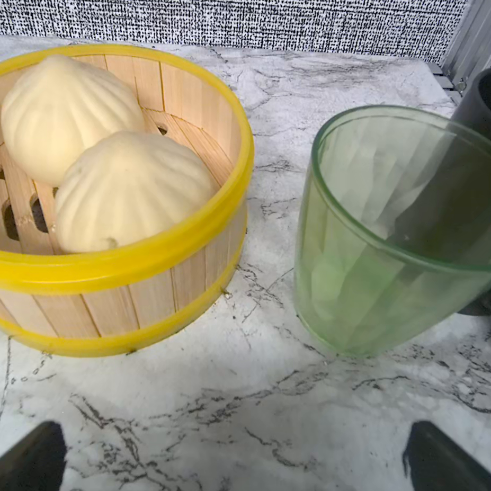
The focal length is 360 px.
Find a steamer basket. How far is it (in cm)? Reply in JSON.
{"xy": [72, 273], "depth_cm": 13.3}
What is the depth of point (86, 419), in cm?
15.8
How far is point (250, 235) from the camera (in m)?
0.231
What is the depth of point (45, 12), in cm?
35.5
